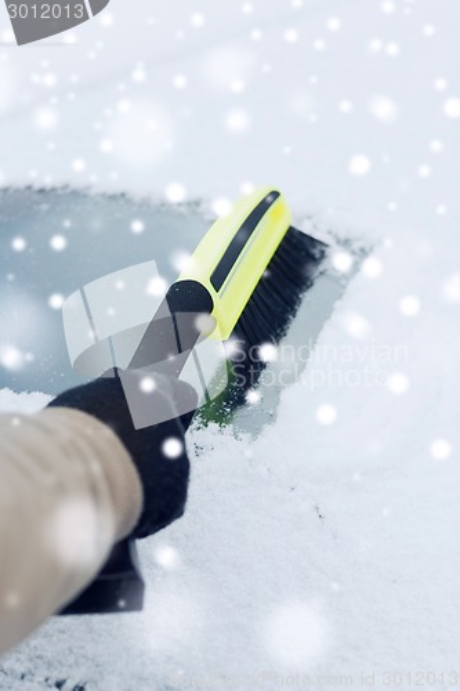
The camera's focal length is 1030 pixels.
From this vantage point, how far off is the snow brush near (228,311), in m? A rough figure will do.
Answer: Maybe 1.11 meters.
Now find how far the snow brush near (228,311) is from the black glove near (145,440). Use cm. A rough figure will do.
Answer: It's about 33 centimeters.
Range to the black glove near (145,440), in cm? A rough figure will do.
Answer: The depth is 80 centimeters.
